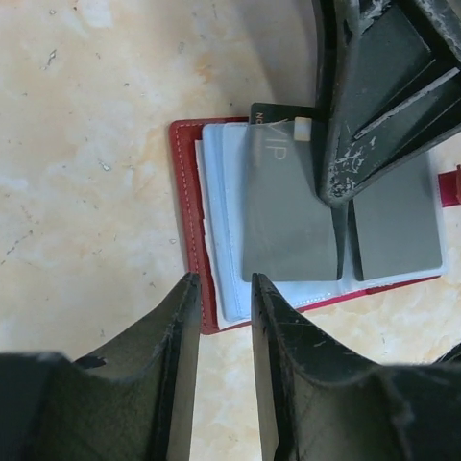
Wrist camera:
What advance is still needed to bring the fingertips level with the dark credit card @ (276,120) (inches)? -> 3.4 in
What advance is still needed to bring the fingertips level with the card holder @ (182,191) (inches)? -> 2.4 in
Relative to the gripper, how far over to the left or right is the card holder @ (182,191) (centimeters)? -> Left: 2.0 cm
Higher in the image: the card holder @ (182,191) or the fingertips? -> The card holder @ (182,191)
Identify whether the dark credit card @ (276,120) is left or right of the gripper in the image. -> Right
